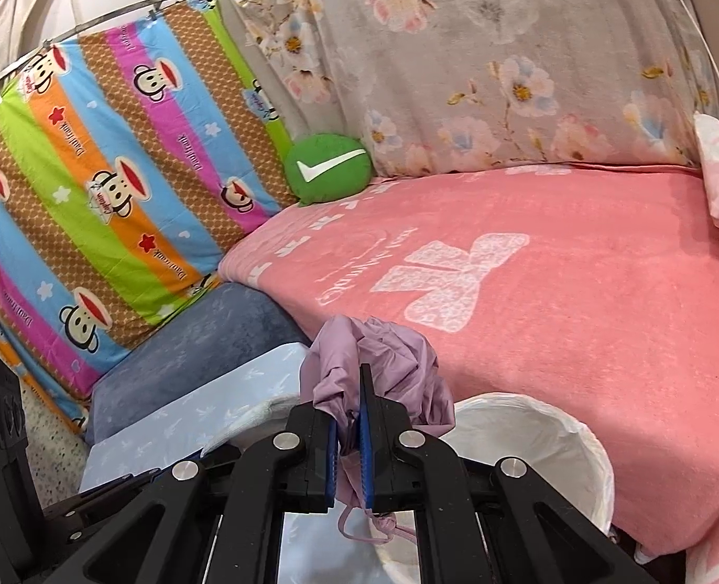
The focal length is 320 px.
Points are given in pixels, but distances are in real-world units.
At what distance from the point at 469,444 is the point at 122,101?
132.5 centimetres

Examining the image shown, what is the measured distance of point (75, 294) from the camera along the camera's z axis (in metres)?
0.775

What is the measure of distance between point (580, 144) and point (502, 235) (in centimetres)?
41.2

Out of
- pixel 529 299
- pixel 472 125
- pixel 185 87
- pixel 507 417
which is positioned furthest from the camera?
pixel 185 87

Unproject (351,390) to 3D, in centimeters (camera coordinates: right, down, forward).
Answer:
(-0.2, 3.4, 10.7)

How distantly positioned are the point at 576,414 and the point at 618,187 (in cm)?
55.9

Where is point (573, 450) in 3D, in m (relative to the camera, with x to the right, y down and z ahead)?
(0.238, 0.172, 0.268)

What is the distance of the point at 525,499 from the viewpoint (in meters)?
0.052

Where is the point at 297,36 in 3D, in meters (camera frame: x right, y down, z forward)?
(-0.217, -0.940, 0.904)

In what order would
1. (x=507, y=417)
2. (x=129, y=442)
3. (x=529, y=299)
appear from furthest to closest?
(x=129, y=442) → (x=529, y=299) → (x=507, y=417)

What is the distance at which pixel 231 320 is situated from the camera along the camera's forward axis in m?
0.876

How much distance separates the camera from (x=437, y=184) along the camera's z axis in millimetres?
944

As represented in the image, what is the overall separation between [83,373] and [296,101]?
4.377 ft

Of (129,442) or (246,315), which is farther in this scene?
(246,315)

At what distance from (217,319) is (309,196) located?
2.121 feet

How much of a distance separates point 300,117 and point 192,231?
2.127ft

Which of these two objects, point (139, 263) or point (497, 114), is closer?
point (497, 114)

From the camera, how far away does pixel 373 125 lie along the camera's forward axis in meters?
1.069

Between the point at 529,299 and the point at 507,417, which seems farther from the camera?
the point at 529,299

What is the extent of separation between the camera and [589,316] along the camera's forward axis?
0.340 m

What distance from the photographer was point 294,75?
105.2 centimetres

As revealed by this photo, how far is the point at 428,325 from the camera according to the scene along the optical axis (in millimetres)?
457

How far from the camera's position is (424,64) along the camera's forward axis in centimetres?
76.4
